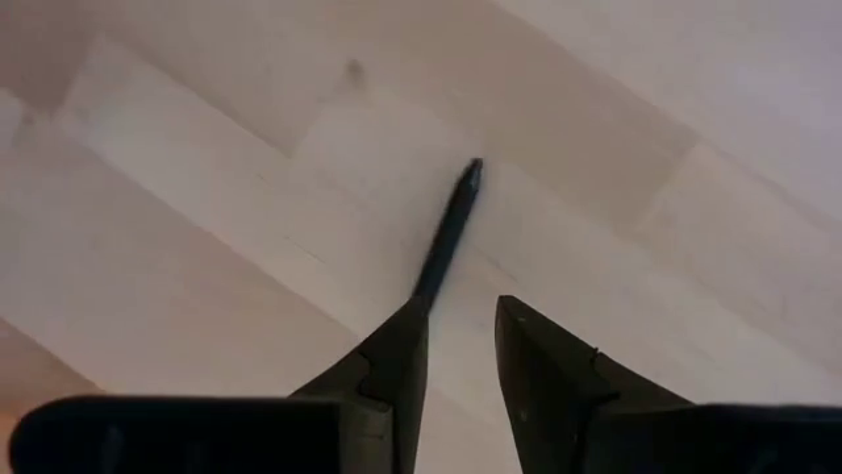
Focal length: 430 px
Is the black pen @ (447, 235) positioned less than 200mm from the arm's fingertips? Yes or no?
yes
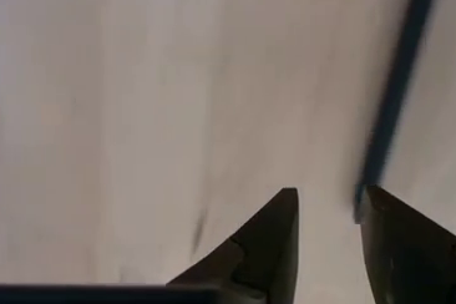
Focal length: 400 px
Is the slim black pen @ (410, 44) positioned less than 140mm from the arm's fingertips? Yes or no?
yes
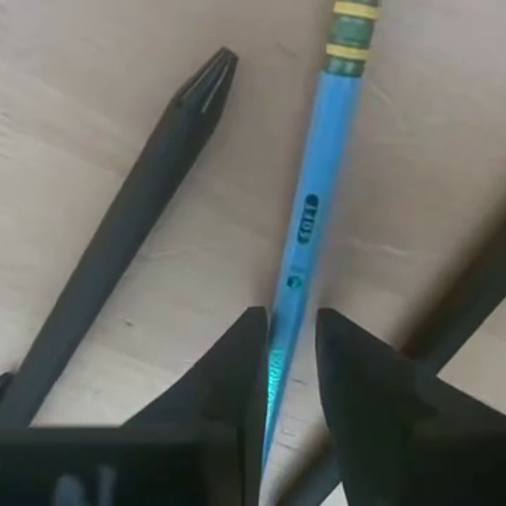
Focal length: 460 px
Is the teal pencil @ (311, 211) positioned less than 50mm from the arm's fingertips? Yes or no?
yes
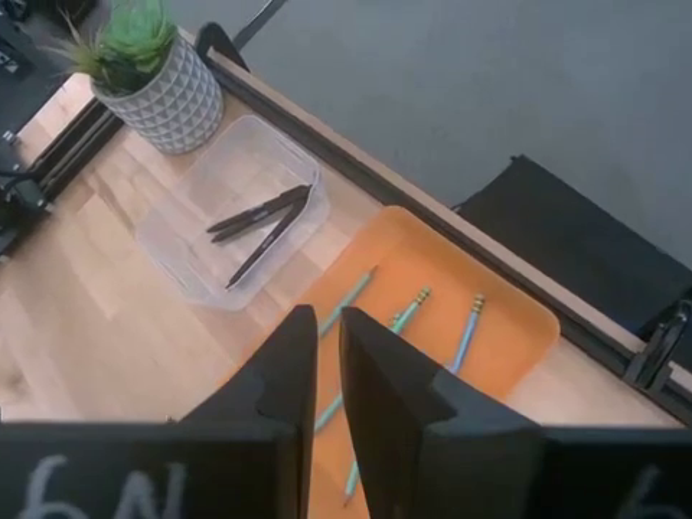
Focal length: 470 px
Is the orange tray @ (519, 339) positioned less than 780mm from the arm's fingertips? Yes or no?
yes
